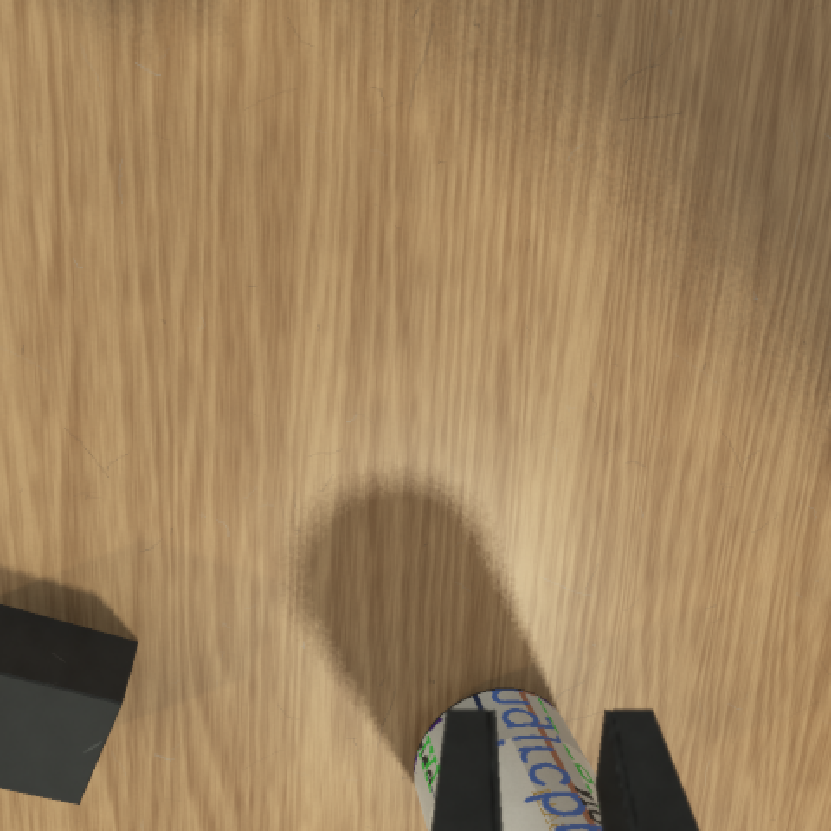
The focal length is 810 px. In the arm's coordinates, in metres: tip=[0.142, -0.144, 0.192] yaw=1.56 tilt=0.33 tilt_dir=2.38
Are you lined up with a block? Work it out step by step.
Block: at (26, 705)
Going straight down, the gripper lands at: (365, 402)
Gap right in the picture ≈ -0.089 m
Gap up in the picture ≈ -0.064 m
Picture right, in the arm's axes = (cos(yaw), sin(yaw)) = (cos(1.56), sin(1.56)) = (0.011, 1.000)
Picture up, in the arm's axes = (-sin(yaw), cos(yaw)) = (-1.000, 0.011)
Move = gap right × picture right + gap up × picture up = -0.089 × (0.011, 1.000) + (-0.064) × (-1.000, 0.011) = (0.063, -0.090) m
New position = tip + move = (0.142, -0.144) + (0.063, -0.090) = (0.205, -0.234) m
Length of the move = √(0.063² + (-0.090)²) = 0.110 m
Lined up (within 0.02 m)? 0.110 ≥ 0.02, so no
